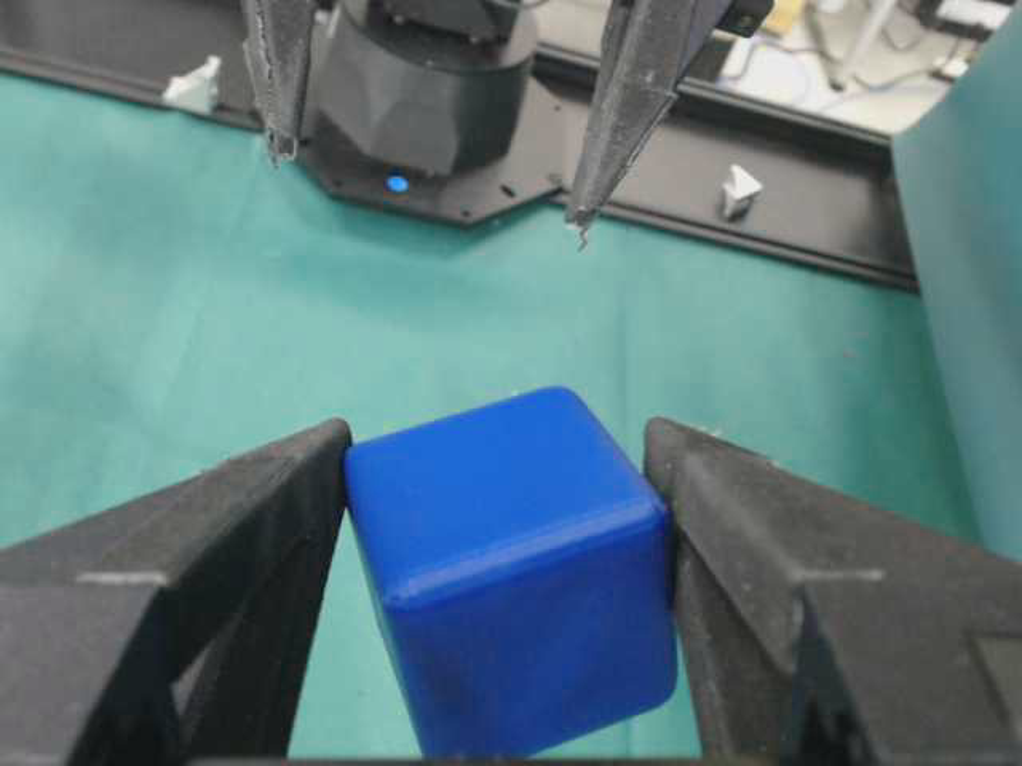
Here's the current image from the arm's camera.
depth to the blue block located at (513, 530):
11.3 cm
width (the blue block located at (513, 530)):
3.4 cm
